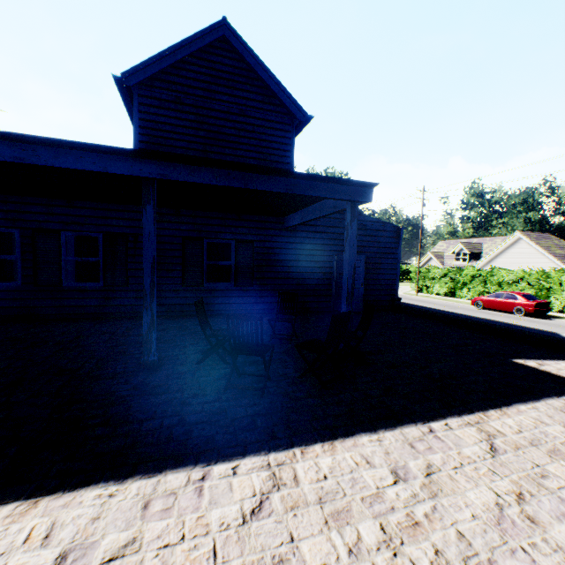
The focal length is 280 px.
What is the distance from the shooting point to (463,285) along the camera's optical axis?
95.6ft

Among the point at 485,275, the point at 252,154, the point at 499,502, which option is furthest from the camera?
the point at 485,275

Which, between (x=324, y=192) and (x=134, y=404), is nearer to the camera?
(x=134, y=404)

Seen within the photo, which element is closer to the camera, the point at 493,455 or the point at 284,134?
the point at 493,455

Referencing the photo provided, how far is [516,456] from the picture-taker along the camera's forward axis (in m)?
2.82

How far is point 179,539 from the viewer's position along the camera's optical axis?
188cm

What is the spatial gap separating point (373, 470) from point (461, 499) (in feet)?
2.23

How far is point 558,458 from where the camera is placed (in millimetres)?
2809

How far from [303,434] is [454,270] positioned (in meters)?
32.6

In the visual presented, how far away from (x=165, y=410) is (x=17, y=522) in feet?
5.11

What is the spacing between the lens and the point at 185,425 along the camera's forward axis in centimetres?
319

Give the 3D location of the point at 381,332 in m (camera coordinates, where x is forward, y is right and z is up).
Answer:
(7.86, 2.76, -1.39)

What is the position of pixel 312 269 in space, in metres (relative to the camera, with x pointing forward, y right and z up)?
(10.88, 1.14, 0.49)

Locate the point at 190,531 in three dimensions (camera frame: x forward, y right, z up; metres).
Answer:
(1.94, -0.63, -1.71)

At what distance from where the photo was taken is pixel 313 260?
35.7ft

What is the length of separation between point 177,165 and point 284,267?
642cm

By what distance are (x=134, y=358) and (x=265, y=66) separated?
950 cm

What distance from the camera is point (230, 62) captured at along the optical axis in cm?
936

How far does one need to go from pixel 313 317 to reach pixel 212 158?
250 inches

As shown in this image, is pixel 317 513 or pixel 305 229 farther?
pixel 305 229

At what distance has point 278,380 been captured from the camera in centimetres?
448

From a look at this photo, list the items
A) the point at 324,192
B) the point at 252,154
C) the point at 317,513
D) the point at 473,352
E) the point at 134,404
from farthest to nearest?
1. the point at 252,154
2. the point at 473,352
3. the point at 324,192
4. the point at 134,404
5. the point at 317,513

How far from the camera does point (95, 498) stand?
7.18 ft
